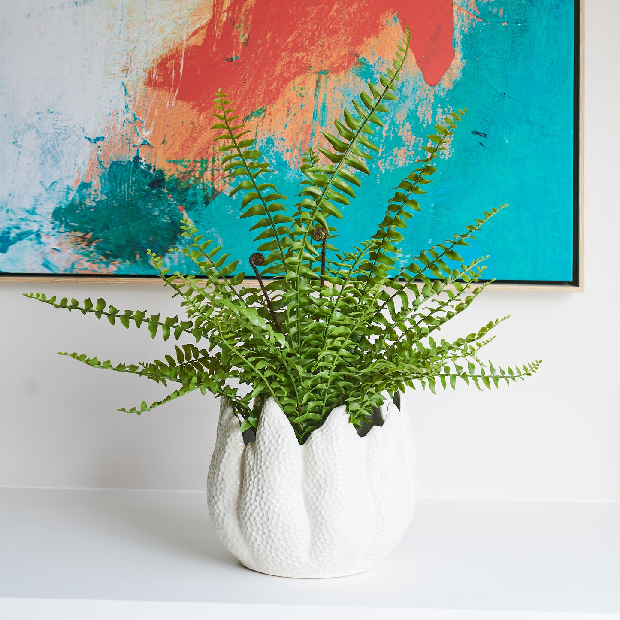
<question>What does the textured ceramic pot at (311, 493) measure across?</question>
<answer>About 18.8 centimetres</answer>
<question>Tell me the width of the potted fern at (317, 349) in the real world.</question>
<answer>About 47.8 centimetres</answer>
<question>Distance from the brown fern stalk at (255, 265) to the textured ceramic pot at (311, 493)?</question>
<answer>About 21.5 centimetres</answer>
